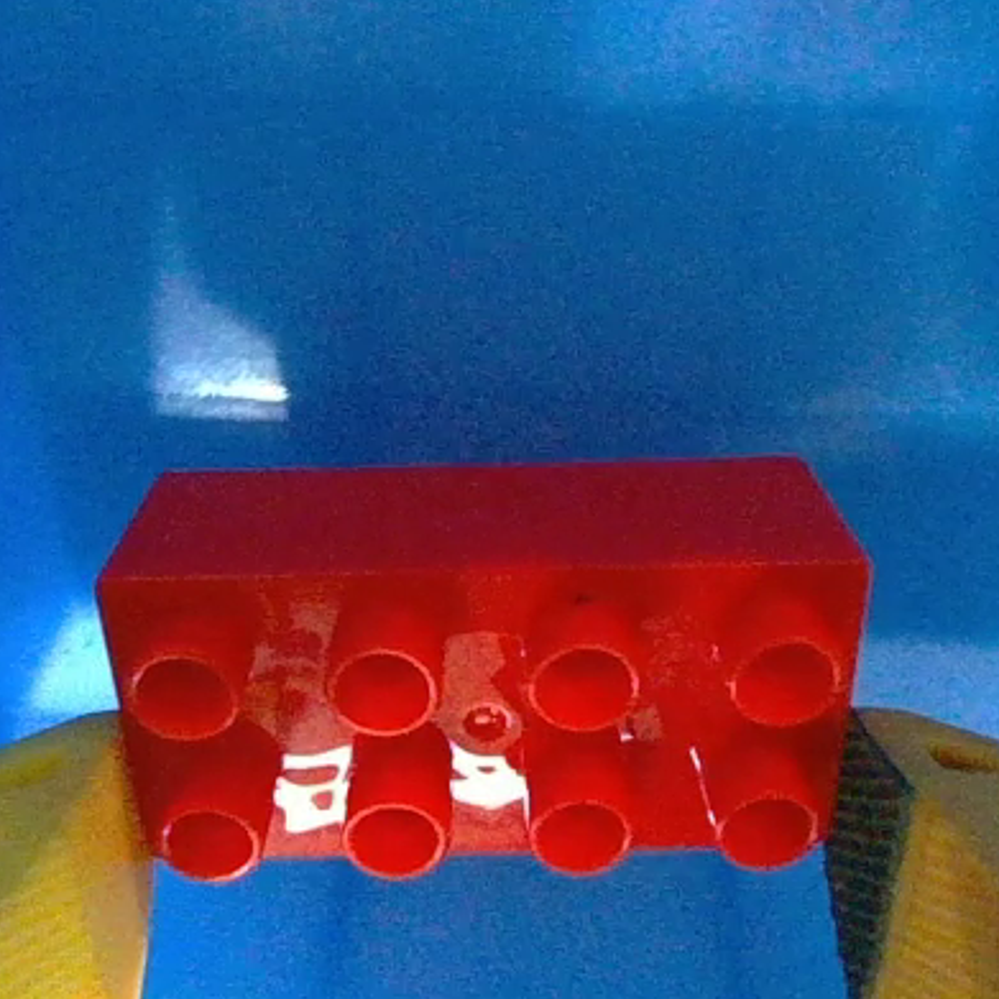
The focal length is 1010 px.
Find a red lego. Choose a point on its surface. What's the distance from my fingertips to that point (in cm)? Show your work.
Where the fingertips would meet: pixel (494, 773), depth ≈ 9.3 cm
Red lego: pixel (397, 670), depth ≈ 8.2 cm
Forward = object depth − fingertip depth = 8.2 − 9.3 = -1.1 cm
Right of the fingertips ≈ -0.8 cm
Down from the fingertips ≈ -1.3 cm
Distance = √(forward² + right² + down²) = √((-1.1)² + (-0.8)² + (-1.3)²) = 1.9 cm
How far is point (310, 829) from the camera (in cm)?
9.2
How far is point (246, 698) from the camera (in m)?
0.086
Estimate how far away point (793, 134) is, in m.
0.101
